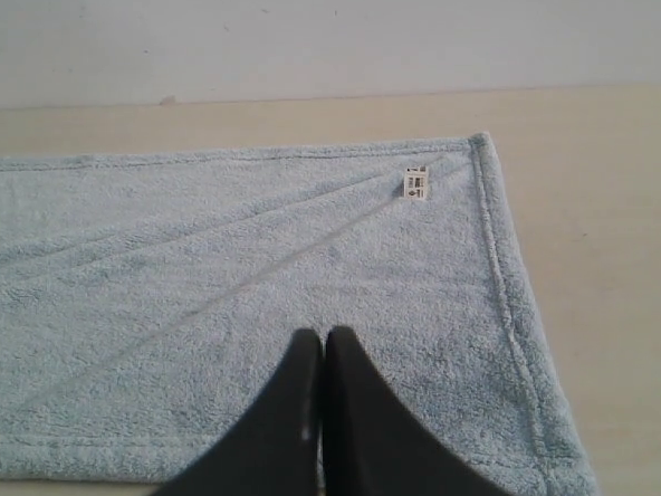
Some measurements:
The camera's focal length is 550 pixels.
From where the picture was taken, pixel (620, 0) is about 23 inches away.
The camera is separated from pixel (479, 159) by 21 inches.
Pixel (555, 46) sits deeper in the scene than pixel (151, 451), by 12 inches.
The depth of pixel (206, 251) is 17 inches.
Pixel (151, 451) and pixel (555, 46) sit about 23 inches from each other.
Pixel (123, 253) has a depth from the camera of 17 inches.
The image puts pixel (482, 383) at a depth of 13 inches.
